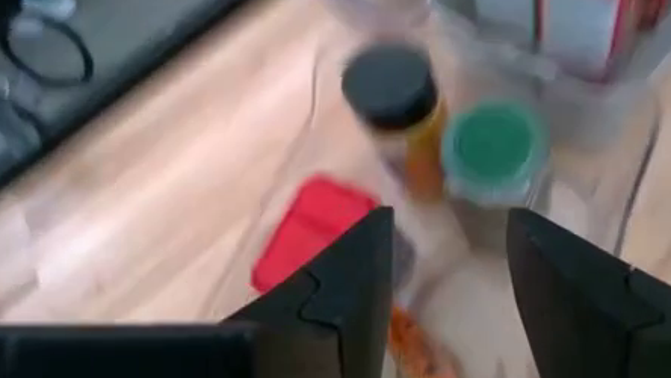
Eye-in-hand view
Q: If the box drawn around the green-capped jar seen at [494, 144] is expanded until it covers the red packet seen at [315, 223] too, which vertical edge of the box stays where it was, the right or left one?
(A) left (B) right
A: B
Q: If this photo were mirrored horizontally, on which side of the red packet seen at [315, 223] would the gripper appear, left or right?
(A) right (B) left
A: B
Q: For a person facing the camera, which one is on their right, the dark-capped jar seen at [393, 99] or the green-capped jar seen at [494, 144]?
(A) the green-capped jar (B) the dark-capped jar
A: B
